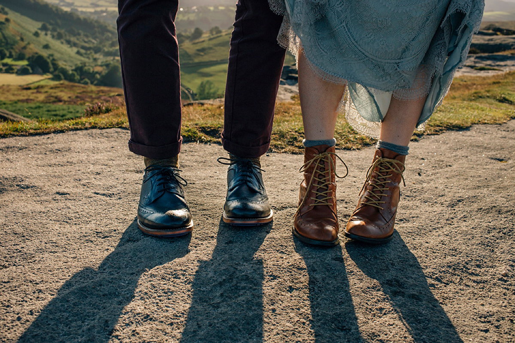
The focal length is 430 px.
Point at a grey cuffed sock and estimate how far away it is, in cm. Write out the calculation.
Pixel: (319, 142)
Endpoints: (302, 143), (335, 142)
Apparent size = sqrt((335 - 302)^2 + (143 - 142)^2) = 33 px
True size: about 7.2 cm
Distance from the camera = focal length * true size / apparent size = 430 * 7.2 / 33 = 93.8 cm
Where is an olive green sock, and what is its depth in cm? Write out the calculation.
Pixel: (162, 161)
Endpoints: (144, 161), (178, 161)
Apparent size = 178 - 144 = 34 px
True size: about 7.6 cm
Distance from the camera = focal length * true size / apparent size = 430 * 7.6 / 34 = 96.1 cm
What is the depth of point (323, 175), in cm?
90.4
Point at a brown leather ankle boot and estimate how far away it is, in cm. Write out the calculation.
Pixel: (317, 198)
Endpoints: (316, 245), (321, 145)
Apparent size = sqrt((321 - 316)^2 + (245 - 145)^2) = 100 px
True size: about 21.0 cm
Distance from the camera = focal length * true size / apparent size = 430 * 21.0 / 100 = 90.3 cm
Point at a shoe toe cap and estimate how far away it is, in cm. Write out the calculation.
Pixel: (166, 219)
Endpoints: (139, 221), (191, 218)
Apparent size = sqrt((191 - 139)^2 + (221 - 218)^2) = 52 px
True size: about 10.5 cm
Distance from the camera = focal length * true size / apparent size = 430 * 10.5 / 52 = 86.8 cm
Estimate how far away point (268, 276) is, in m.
0.77
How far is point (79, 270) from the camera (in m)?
0.78
